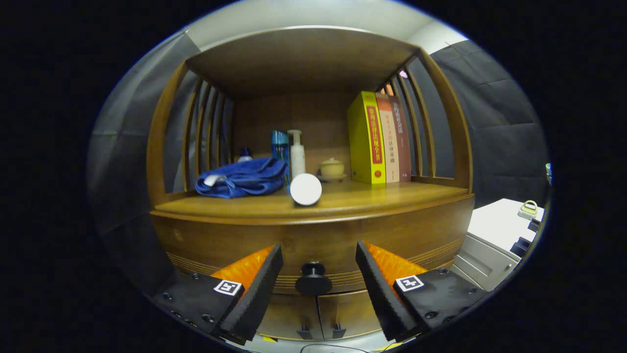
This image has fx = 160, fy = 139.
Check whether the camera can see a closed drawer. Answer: yes
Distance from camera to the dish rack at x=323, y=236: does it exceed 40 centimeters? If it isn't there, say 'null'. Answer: null
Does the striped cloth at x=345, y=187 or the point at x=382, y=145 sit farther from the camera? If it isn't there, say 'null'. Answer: null
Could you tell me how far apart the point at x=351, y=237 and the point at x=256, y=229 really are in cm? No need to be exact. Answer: 12 centimeters
